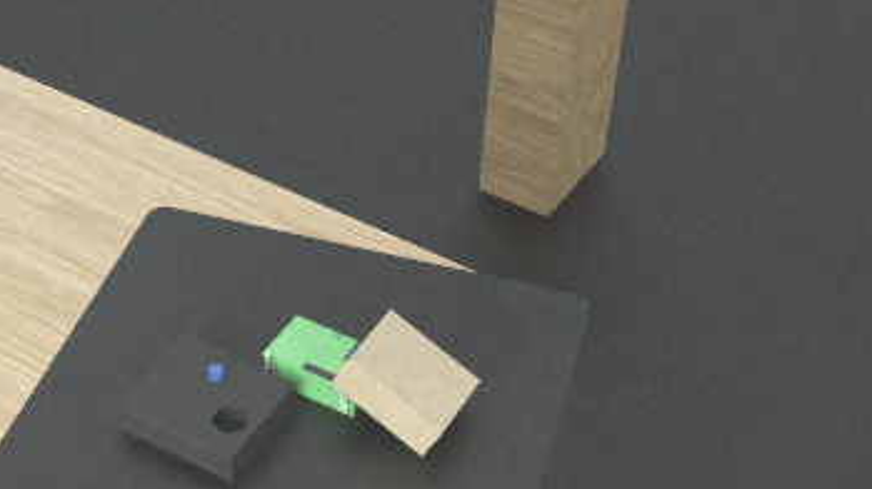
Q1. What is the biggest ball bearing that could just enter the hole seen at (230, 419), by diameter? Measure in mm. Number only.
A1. 24

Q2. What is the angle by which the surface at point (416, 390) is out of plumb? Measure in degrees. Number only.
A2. 66

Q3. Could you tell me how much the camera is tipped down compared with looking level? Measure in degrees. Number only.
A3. 41

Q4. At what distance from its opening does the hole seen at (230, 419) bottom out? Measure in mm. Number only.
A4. 13

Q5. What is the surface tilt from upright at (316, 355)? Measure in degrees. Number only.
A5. 90

